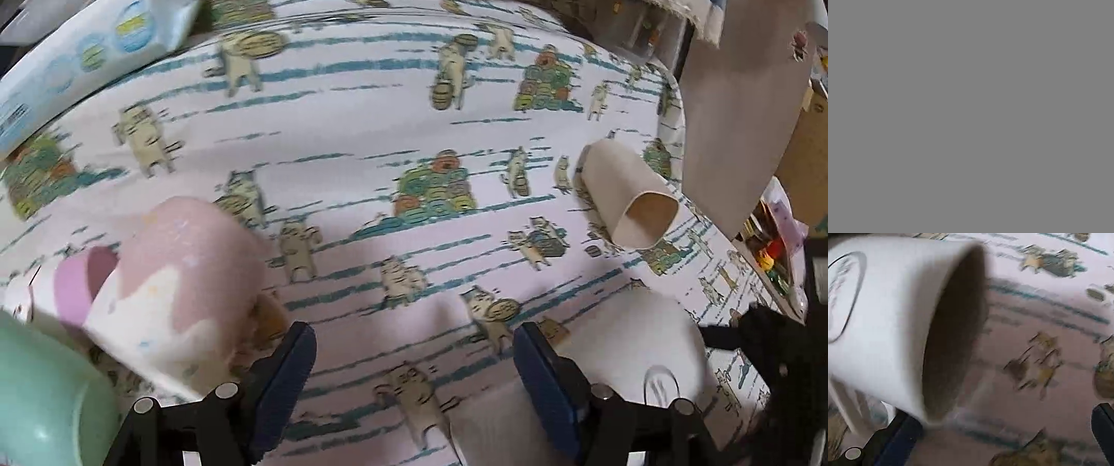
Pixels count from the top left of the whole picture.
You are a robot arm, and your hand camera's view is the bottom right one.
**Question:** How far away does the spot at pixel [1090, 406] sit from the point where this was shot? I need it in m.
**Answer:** 0.126 meters

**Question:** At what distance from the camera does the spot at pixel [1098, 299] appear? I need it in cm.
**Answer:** 17.1 centimeters

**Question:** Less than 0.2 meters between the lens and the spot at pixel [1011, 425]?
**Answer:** yes

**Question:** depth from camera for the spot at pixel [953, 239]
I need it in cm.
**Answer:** 21.5 centimeters

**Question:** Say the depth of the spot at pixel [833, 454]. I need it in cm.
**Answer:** 11.4 centimeters

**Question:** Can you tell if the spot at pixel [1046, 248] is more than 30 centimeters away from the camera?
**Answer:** no

